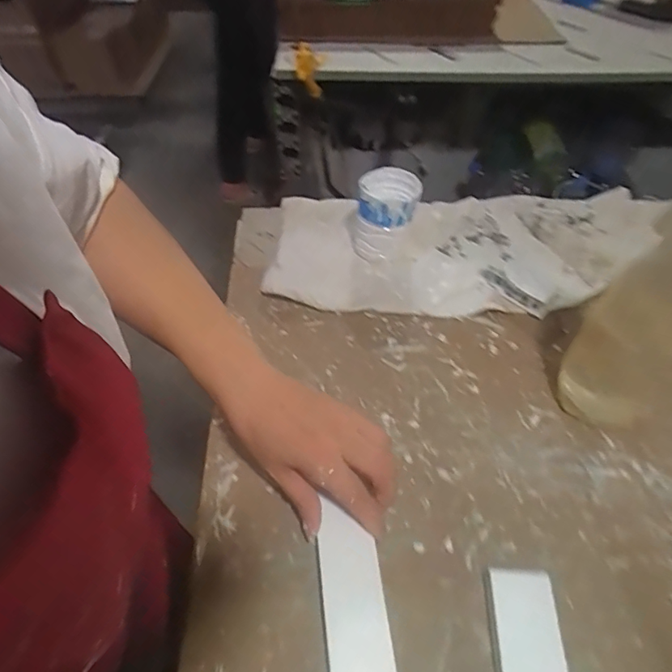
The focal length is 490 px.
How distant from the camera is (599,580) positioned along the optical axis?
347mm

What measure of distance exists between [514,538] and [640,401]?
171 millimetres

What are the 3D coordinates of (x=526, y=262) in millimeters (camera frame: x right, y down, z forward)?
(221, -85, 569)

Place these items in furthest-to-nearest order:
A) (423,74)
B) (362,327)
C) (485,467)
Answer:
(423,74) > (362,327) > (485,467)

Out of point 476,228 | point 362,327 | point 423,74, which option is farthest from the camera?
point 423,74

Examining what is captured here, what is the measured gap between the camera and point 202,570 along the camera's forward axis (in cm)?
34.7

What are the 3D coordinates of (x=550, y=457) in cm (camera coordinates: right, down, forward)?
(17.9, 10.1, 40.9)

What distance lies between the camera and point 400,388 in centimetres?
45.0

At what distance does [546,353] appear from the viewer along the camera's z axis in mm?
484

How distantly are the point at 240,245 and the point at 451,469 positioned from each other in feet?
1.23

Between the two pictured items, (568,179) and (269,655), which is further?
(568,179)

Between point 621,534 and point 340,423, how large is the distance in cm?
22.8

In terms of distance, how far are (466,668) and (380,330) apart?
293 mm

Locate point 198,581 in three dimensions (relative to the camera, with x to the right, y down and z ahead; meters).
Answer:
(-0.095, 0.171, 0.341)

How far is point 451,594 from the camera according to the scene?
340 mm

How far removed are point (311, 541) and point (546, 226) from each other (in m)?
0.48

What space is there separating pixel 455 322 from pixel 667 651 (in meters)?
0.30

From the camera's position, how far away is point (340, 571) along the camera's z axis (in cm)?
33.6

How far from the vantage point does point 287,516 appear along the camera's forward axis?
37.3cm

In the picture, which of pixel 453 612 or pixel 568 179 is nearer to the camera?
pixel 453 612

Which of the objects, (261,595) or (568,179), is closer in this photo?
(261,595)

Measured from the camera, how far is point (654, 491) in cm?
39.1

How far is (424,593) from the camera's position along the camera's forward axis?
34.0 centimetres
